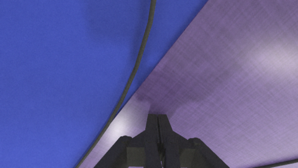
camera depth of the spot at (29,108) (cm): 9.6
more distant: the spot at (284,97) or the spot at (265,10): spot at (284,97)
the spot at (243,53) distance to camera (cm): 7.8
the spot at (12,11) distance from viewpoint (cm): 6.7
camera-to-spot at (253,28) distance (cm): 7.2
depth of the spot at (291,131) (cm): 11.2
